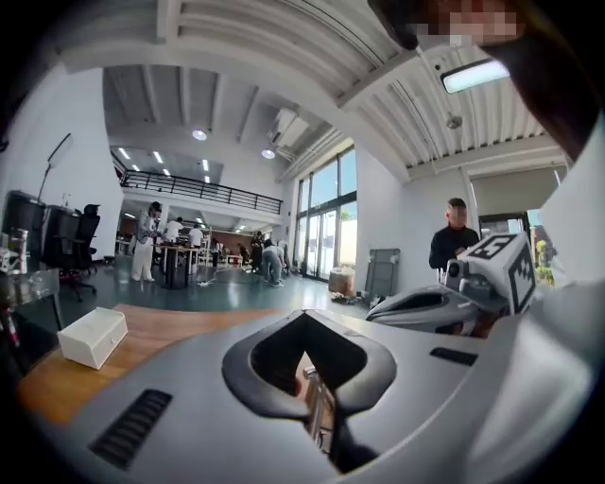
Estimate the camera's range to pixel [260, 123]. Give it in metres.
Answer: 4.779
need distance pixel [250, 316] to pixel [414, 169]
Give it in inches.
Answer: 133.5
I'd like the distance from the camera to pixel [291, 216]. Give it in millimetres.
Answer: 6371
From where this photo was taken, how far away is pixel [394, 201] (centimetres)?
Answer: 261.3
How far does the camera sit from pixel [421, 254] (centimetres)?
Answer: 207.9
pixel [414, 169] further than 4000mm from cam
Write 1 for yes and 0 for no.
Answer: 0
